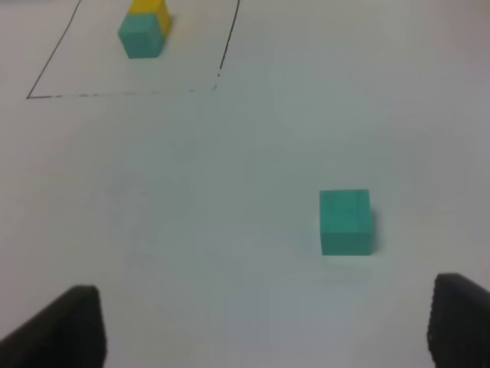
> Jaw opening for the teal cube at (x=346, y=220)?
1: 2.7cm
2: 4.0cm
2
